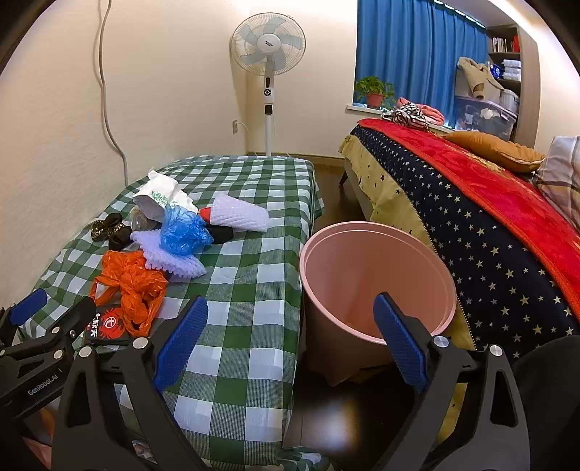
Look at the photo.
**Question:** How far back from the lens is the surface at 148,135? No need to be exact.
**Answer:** 52 cm

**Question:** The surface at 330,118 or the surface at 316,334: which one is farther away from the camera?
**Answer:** The surface at 330,118

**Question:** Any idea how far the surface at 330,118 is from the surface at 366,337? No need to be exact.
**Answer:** 161 cm

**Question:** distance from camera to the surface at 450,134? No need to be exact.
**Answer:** 78 cm

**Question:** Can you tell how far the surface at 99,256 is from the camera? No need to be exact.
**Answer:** 27 cm

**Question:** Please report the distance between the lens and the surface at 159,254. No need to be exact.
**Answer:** 23 cm

